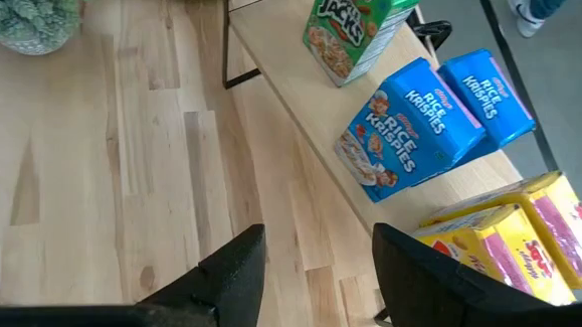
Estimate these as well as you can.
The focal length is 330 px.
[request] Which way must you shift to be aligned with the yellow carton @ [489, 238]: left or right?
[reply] right
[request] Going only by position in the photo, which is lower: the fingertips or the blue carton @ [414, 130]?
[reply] the fingertips
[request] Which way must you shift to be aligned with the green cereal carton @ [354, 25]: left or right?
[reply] right
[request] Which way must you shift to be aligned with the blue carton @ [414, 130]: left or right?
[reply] right
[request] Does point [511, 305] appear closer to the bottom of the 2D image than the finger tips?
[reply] yes
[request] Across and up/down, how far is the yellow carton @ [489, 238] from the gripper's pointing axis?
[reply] 11.3cm to the right and 5.0cm down
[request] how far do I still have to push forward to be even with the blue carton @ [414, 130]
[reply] 13.1cm
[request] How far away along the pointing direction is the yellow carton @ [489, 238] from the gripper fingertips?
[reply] 8.3cm
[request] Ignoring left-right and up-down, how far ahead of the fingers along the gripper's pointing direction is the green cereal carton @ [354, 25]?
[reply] 22.3cm
